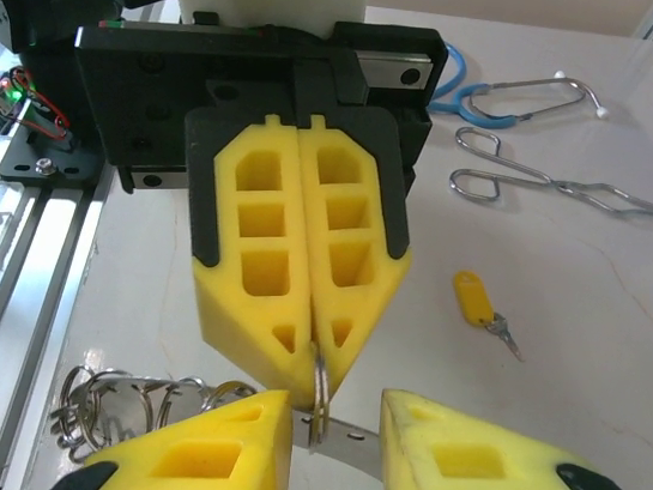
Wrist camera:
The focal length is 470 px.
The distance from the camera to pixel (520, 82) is fifty-five centimetres.
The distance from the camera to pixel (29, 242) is thirty-three centimetres.
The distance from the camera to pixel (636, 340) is thirty-five centimetres.
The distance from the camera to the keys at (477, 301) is thirty-four centimetres.
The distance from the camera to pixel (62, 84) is thirty-six centimetres.
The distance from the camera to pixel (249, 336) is ten centimetres.
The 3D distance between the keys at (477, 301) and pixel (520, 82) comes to thirty-three centimetres.
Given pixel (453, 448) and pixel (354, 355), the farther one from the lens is pixel (354, 355).
